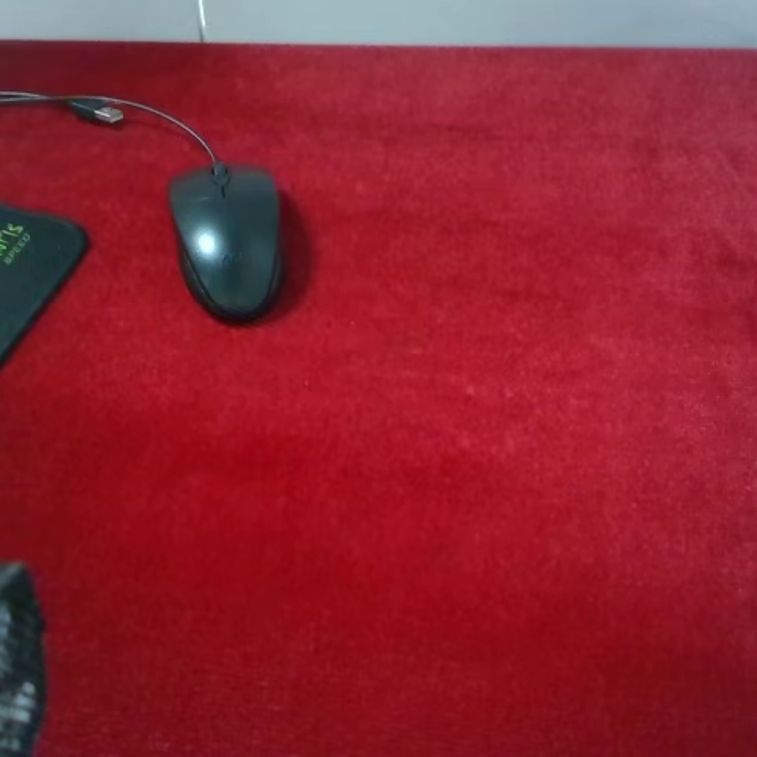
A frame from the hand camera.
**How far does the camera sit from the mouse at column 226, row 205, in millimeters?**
486

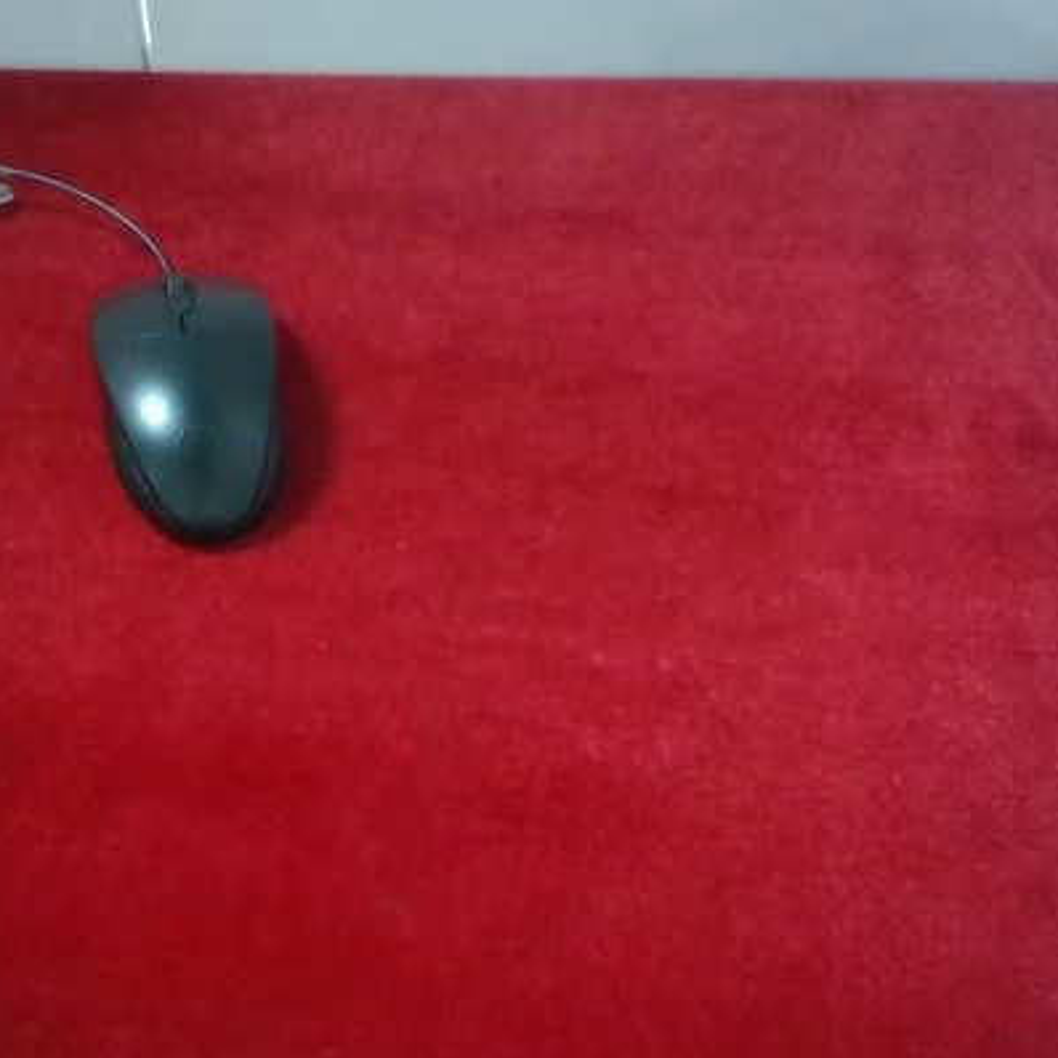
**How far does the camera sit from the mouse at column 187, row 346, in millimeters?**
486

